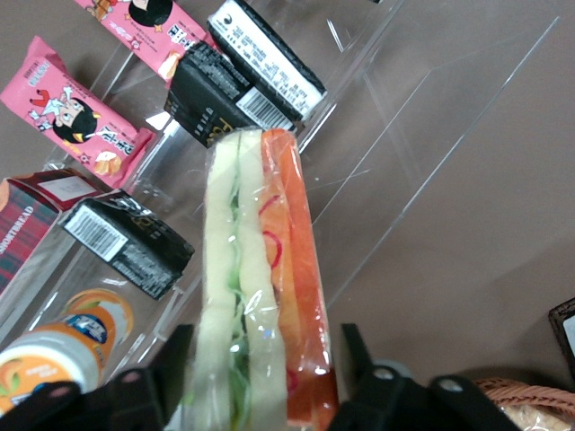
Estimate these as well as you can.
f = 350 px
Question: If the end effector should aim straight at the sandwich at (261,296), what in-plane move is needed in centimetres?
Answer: Correction is 0.2 centimetres to the left and 2.4 centimetres up.

